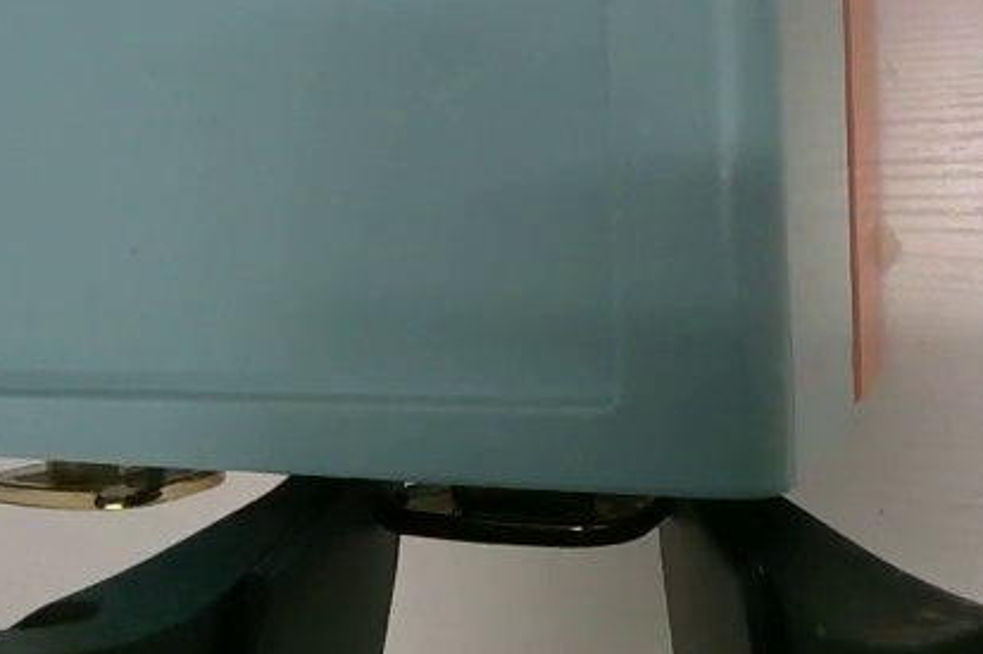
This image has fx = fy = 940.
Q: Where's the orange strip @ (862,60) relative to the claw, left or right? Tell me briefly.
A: Right, that's it.
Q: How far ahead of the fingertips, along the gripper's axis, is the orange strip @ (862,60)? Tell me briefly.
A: The orange strip @ (862,60) is 0.102 metres ahead.
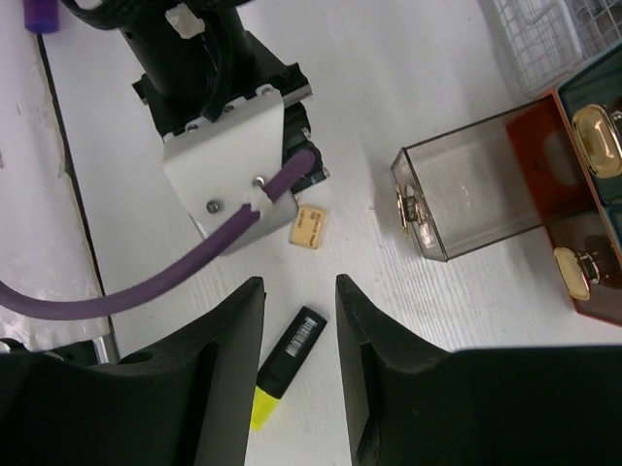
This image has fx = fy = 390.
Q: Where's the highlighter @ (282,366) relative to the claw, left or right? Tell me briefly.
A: Left, that's it.
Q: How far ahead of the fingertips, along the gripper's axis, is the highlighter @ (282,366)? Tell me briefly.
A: The highlighter @ (282,366) is 0.034 metres ahead.
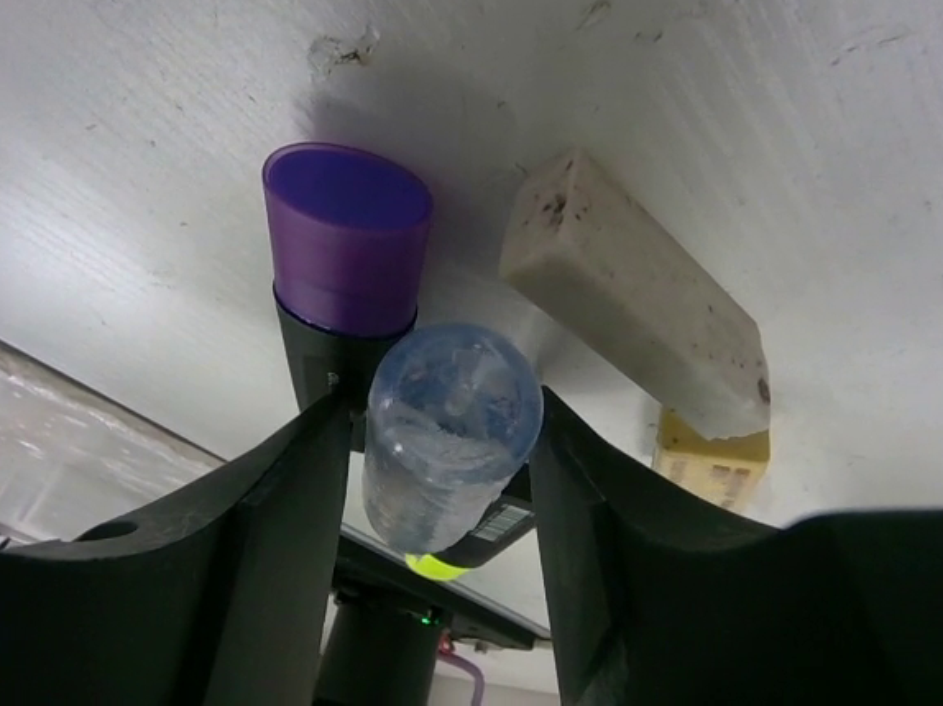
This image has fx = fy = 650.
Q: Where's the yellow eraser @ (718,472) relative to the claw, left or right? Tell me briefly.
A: Right, that's it.
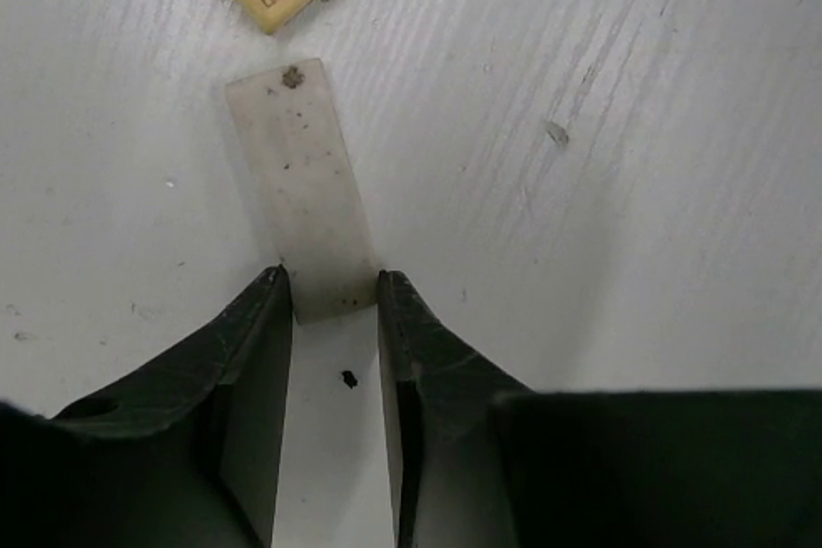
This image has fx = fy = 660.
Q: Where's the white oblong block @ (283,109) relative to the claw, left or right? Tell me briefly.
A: Left, that's it.
